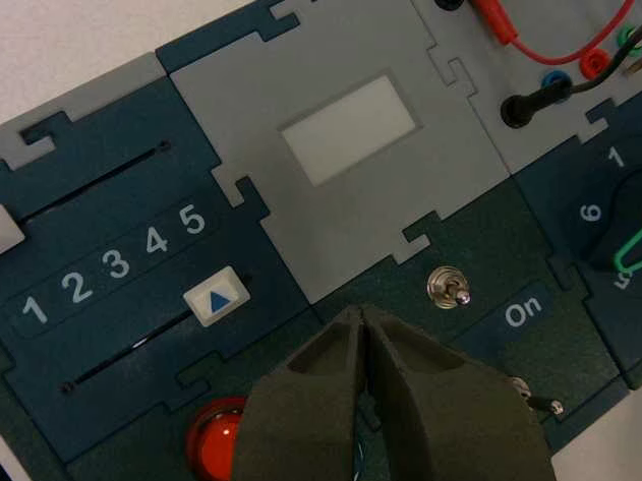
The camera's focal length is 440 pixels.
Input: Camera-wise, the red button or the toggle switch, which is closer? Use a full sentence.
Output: Comparing the red button and the toggle switch, the smaller distance from the camera belongs to the red button.
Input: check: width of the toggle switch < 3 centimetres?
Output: yes
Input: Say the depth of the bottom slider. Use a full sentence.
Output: Relative to the camera, the bottom slider sits at a depth of 14.3 centimetres.
